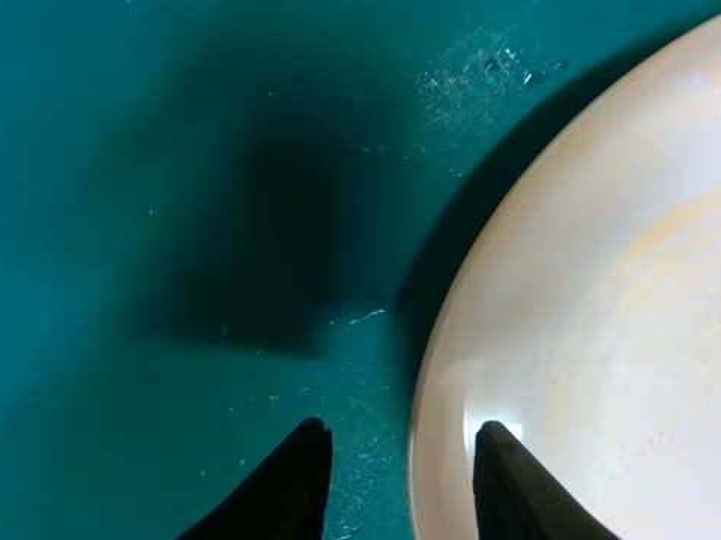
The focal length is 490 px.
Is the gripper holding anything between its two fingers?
No, the fingers are apart and nothing is held between them, though the rim of a pale object is in view there.
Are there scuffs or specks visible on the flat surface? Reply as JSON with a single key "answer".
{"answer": "yes"}
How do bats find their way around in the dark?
Many bats use echolocation, making calls and listening for the echoes.
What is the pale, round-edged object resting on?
It is resting on a scuffed teal surface.
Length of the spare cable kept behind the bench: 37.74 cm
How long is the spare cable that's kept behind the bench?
37.74 cm
Check whether the distance from the camera to the spot near column 642, row 300 is below 16 cm. Yes or no?
yes
